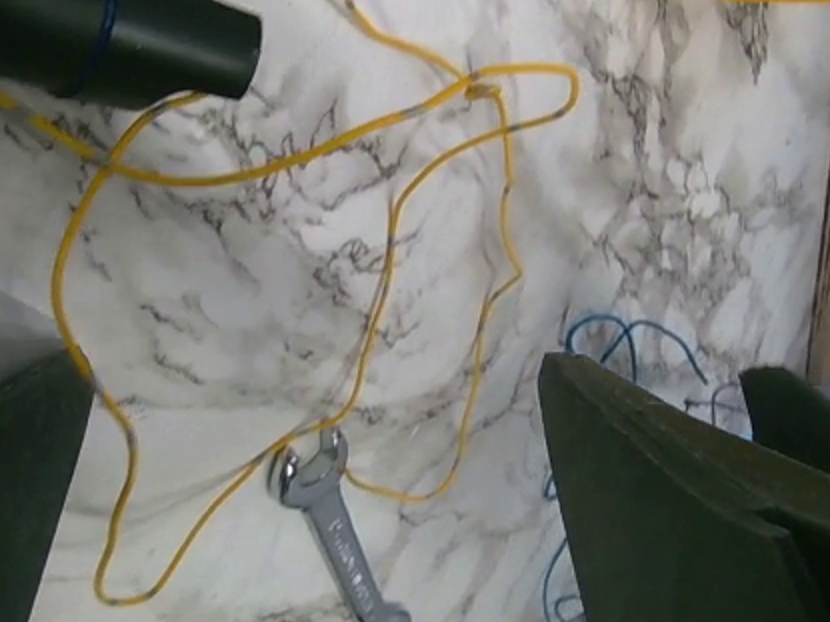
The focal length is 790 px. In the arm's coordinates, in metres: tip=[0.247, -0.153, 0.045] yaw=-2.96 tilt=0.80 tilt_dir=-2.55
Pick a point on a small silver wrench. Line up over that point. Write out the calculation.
Small silver wrench: at (341, 549)
Spot straight below the gripper: (216, 293)
Error right in the picture ≈ 0.032 m
Error up in the picture ≈ -0.113 m
Picture right, in the arm's axes = (cos(yaw), sin(yaw)) = (cos(-2.96), sin(-2.96)) = (-0.984, -0.181)
Picture up, in the arm's axes = (-sin(yaw), cos(yaw)) = (0.181, -0.984)
Move = error right · picture right + error up · picture up = 0.032 · (-0.984, -0.181) + (-0.113) · (0.181, -0.984) = (-0.052, 0.105) m
Goal = tip + move = (0.247, -0.153) + (-0.052, 0.105) = (0.195, -0.048) m
Distance to move = √((-0.052)² + 0.105²) = 0.117 m
Lined up to begin with (within 0.02 m)? 0.117 ≥ 0.02, so no
